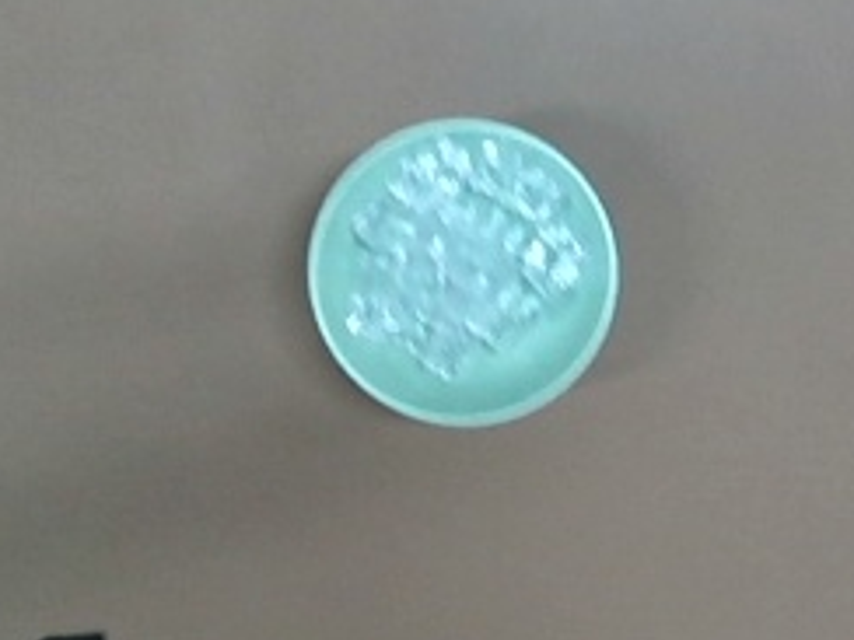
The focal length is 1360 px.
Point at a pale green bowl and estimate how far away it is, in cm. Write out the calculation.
Pixel: (516, 379)
Edges: (309, 272), (617, 272)
Apparent span = 617 − 309 = 308 px
Physical span ≈ 13.6 cm
Distance = focal length × physical span ÷ apparent span = 1360 × 13.6 ÷ 308 = 60.1 cm
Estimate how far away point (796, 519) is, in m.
0.669
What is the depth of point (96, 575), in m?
0.643
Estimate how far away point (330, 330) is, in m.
0.598
